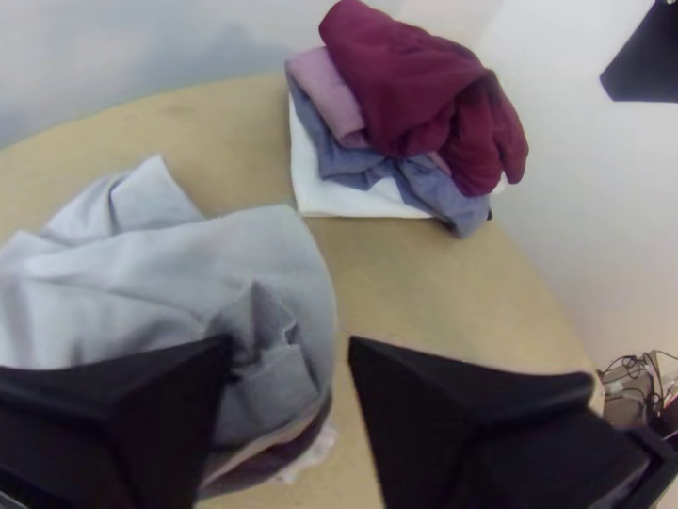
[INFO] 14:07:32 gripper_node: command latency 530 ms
what's the real distance the spot at pixel [49, 112] to the spot at pixel [310, 121] Answer: 287 mm
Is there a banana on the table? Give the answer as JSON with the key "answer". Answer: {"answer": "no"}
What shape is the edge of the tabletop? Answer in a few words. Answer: Curved, rounded
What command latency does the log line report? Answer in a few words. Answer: 530 ms
Tell me how far into the scene the spot at pixel [343, 170] sits, measured from the camera. Answer: 260 mm
How far is the spot at pixel [186, 132] located from the crumpled grey cloth seen at [142, 282]? Answer: 212 mm
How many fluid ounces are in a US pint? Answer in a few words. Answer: 16 fluid ounces
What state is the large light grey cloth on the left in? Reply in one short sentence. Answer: The light grey cloth is crumpled.
How far back from the lens is the crumpled grey cloth seen at [142, 282]? Answer: 118 mm
